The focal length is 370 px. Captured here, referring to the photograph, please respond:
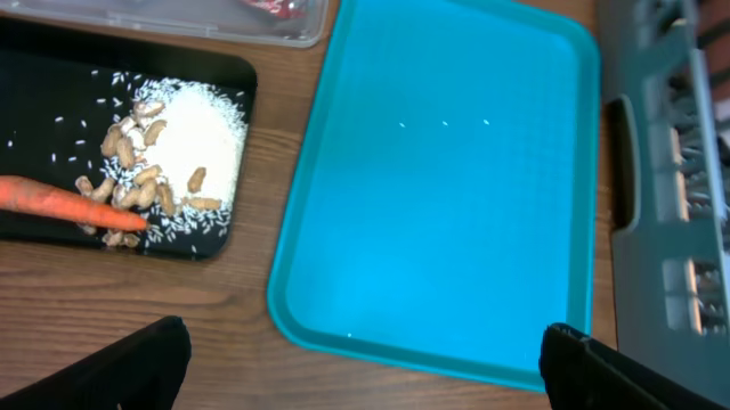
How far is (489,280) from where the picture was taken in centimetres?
35.9

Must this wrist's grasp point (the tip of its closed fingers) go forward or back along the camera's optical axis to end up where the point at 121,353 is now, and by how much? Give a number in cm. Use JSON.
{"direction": "back", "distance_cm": 2.4}

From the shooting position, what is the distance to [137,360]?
75 millimetres

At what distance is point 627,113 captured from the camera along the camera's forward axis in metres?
0.40

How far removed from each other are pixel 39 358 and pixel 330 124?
12.27 inches

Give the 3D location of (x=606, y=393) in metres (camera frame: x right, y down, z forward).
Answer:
(0.047, 0.036, 0.071)

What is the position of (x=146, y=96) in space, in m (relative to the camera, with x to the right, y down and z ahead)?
(-0.208, -0.104, 0.349)

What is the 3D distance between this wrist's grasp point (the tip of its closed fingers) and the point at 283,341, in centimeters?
25.1

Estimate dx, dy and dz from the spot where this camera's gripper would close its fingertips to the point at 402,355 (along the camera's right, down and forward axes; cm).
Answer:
(3.2, 9.8, 22.9)

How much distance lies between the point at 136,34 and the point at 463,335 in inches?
16.87

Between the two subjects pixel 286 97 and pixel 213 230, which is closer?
pixel 213 230

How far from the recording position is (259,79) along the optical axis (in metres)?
0.37

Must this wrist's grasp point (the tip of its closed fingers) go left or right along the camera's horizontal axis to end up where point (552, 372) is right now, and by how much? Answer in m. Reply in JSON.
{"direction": "right", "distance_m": 0.047}

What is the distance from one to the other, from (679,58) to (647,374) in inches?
16.21

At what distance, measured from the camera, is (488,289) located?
357 millimetres

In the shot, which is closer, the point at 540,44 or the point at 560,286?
the point at 560,286

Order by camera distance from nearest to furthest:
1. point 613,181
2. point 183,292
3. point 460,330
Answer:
point 183,292, point 460,330, point 613,181

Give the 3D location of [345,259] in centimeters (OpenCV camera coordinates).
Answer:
(-2.0, 4.9, 34.3)

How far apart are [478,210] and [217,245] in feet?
0.82

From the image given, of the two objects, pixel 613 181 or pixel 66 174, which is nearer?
pixel 66 174

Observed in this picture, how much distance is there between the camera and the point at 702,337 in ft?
0.97

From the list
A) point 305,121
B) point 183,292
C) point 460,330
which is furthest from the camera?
point 305,121

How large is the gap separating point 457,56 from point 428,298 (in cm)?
26.6

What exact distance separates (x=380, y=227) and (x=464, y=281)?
9.7 cm

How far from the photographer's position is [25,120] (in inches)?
12.92

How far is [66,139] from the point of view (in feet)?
1.08

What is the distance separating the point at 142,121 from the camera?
33.7cm
